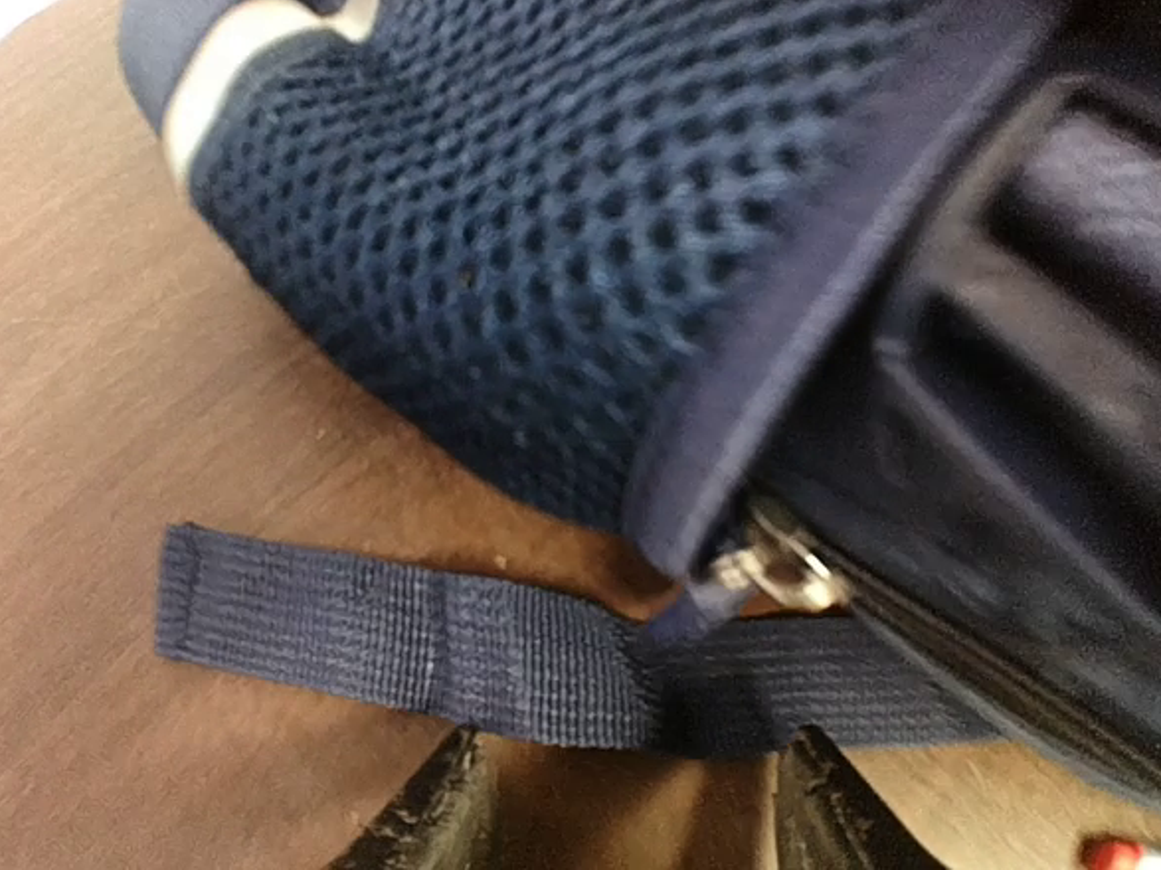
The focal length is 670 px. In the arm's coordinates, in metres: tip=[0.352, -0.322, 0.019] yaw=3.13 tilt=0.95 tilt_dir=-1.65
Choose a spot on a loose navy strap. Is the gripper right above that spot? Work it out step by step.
Loose navy strap: at (378, 635)
Where the gripper would land: (631, 761)
Gap right in the picture: about -0.044 m
Gap up in the picture: about 0.018 m
Picture right, in the arm's axes = (cos(yaw), sin(yaw)) = (cos(3.13), sin(3.13)) = (-1.000, 0.012)
Picture up, in the arm's axes = (-sin(yaw), cos(yaw)) = (-0.012, -1.000)
Move = gap right * picture right + gap up * picture up = -0.044 * (-1.000, 0.012) + 0.018 * (-0.012, -1.000) = (0.044, -0.019) m
New position = tip + move = (0.352, -0.322) + (0.044, -0.019) = (0.396, -0.341) m
Length of the move = sqrt(0.044^2 + (-0.019)^2) = 0.048 m
Lined up (within 0.02 m)? 0.048 >= 0.02, so no
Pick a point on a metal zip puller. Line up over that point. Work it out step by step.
Metal zip puller: at (782, 576)
Where the gripper would land: (631, 761)
Gap right in the picture: about 0.011 m
Gap up in the picture: about 0.018 m
Picture right, in the arm's axes = (cos(yaw), sin(yaw)) = (cos(3.13), sin(3.13)) = (-1.000, 0.012)
Picture up, in the arm's axes = (-sin(yaw), cos(yaw)) = (-0.012, -1.000)
Move = gap right * picture right + gap up * picture up = 0.011 * (-1.000, 0.012) + 0.018 * (-0.012, -1.000) = (-0.011, -0.018) m
New position = tip + move = (0.352, -0.322) + (-0.011, -0.018) = (0.341, -0.340) m
Length of the move = sqrt((-0.011)^2 + (-0.018)^2) = 0.021 m
Lined up before the move (within 0.02 m)? 0.021 >= 0.02, so no
